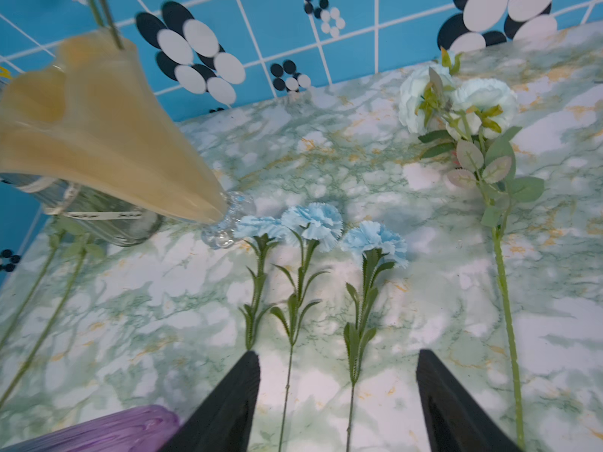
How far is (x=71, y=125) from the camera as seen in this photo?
0.20 metres

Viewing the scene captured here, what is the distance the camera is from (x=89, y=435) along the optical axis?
239 mm

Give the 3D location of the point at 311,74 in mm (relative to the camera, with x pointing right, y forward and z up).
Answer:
(22, 460, 260)

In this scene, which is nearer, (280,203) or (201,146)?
(280,203)

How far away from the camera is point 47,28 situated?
48.8 cm

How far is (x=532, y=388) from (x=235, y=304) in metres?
0.30

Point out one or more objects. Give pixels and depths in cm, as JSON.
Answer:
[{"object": "yellow vase", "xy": [92, 129], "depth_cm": 21.5}]

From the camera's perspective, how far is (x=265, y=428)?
25.4 centimetres

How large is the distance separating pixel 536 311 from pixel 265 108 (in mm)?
489

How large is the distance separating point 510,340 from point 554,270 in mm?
78

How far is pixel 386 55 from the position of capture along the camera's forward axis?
0.41m

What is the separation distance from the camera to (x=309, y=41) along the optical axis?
1.361 feet

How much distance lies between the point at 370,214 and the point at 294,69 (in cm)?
31.0

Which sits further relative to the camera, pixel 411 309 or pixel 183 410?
pixel 183 410

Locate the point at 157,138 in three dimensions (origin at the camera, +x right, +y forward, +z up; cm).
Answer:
(-13.6, 26.0, 7.9)

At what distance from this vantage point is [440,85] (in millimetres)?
276

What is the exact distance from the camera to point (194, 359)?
1.040ft

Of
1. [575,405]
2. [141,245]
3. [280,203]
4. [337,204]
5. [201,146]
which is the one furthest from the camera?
[201,146]
